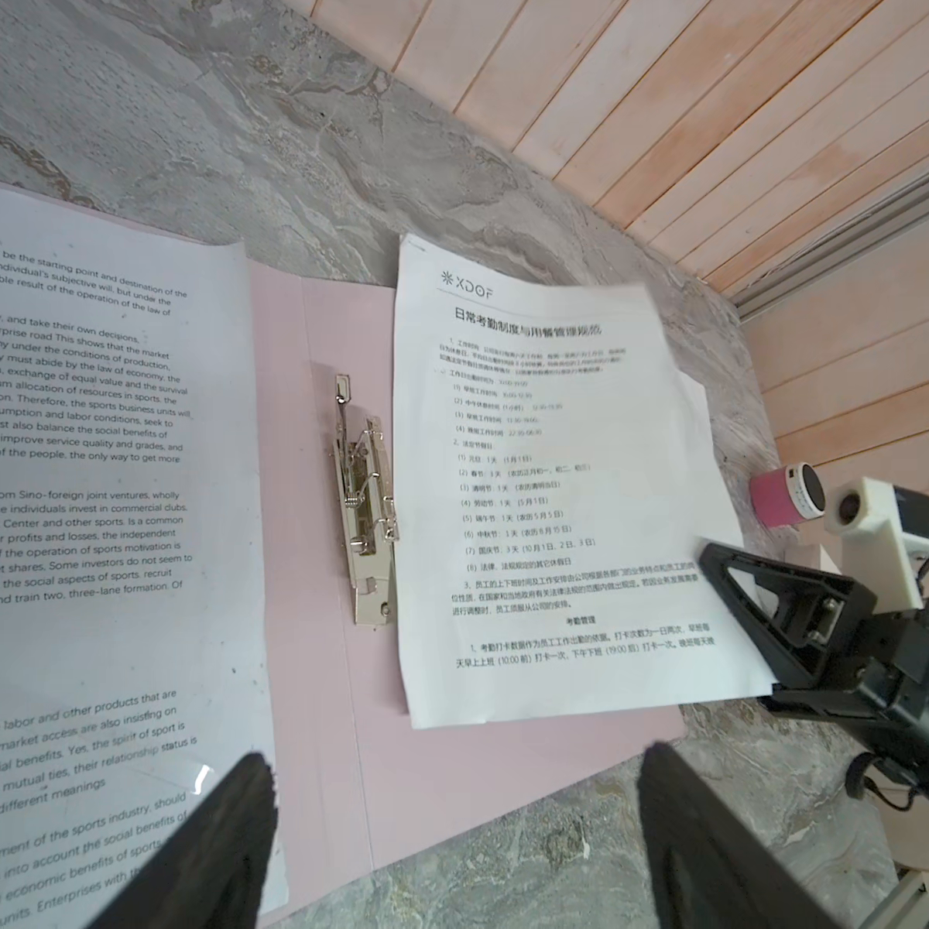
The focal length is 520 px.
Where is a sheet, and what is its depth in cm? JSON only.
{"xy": [560, 495], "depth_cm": 35.8}
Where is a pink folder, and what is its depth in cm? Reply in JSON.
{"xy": [385, 788], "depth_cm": 26.2}
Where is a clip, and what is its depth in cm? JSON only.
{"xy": [365, 485], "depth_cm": 29.7}
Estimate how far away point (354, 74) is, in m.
0.41
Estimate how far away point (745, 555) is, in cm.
30.5
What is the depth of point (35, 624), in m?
0.20
